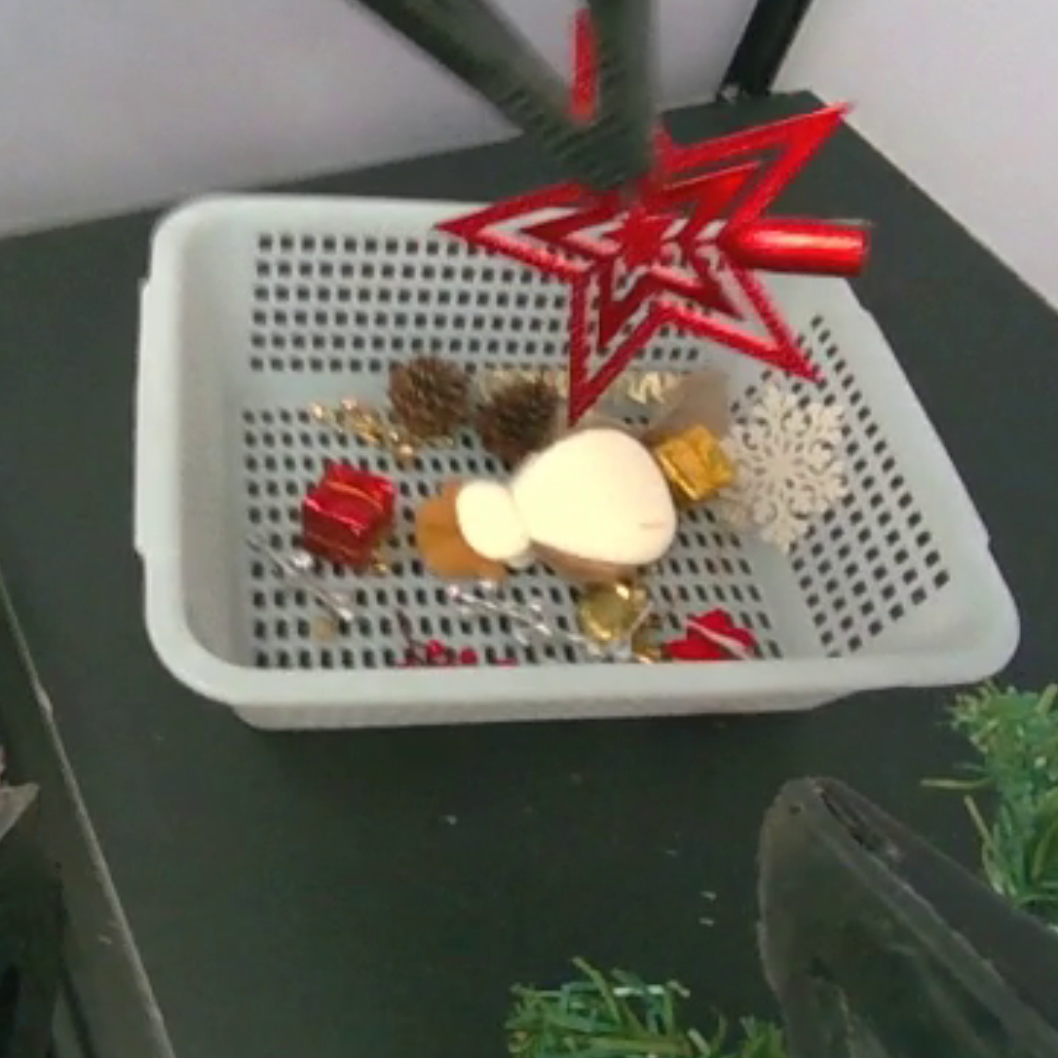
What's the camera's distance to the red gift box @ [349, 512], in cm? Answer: 53.1 centimetres.
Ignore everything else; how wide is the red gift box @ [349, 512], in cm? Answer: 4.3 centimetres.
